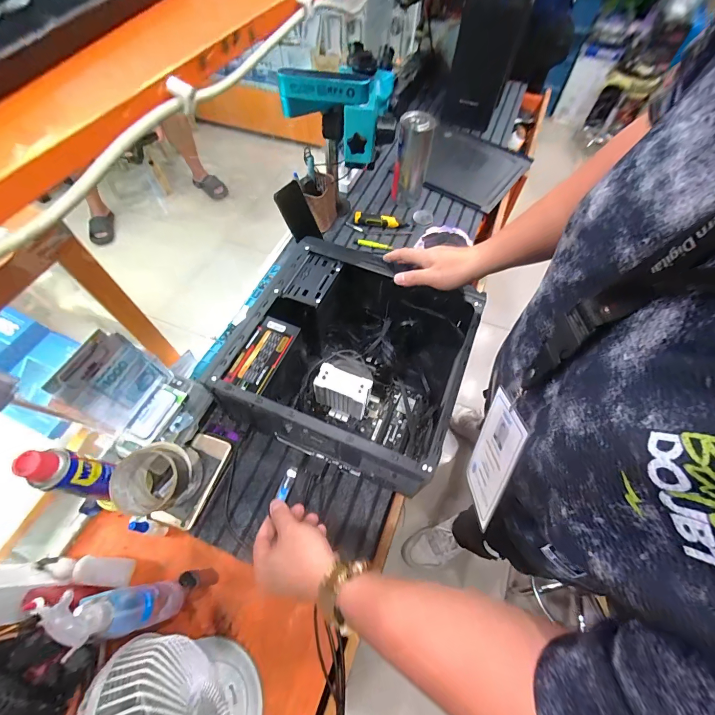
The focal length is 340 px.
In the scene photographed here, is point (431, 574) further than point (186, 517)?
Yes

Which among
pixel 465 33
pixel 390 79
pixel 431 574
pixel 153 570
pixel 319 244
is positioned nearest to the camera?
pixel 153 570

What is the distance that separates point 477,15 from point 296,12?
1.013 metres

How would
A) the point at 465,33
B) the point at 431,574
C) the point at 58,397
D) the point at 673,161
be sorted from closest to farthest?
the point at 673,161, the point at 58,397, the point at 465,33, the point at 431,574

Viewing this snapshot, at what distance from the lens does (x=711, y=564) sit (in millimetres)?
164

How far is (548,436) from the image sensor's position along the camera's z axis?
27.3cm

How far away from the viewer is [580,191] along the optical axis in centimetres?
44.0

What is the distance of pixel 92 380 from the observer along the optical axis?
0.459m

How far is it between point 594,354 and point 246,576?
0.559 meters

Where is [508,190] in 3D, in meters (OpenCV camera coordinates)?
(0.444, -0.492, 1.012)

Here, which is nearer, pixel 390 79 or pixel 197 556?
pixel 197 556

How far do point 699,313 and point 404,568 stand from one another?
1.319 meters

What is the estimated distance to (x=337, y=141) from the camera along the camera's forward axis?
76.7 cm

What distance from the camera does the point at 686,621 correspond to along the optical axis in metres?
0.170

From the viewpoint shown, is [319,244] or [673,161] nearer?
[673,161]

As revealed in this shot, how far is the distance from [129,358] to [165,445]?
138 mm

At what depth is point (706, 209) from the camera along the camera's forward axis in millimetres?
205

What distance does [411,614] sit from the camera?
31.5 centimetres

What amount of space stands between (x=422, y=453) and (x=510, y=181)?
888 millimetres

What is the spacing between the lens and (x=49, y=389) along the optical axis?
17.06 inches

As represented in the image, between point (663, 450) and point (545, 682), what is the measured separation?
19.8cm

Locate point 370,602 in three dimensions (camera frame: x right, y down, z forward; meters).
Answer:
(0.012, 0.235, 0.330)

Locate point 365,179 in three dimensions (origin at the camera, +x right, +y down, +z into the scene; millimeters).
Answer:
(24, -520, 1005)
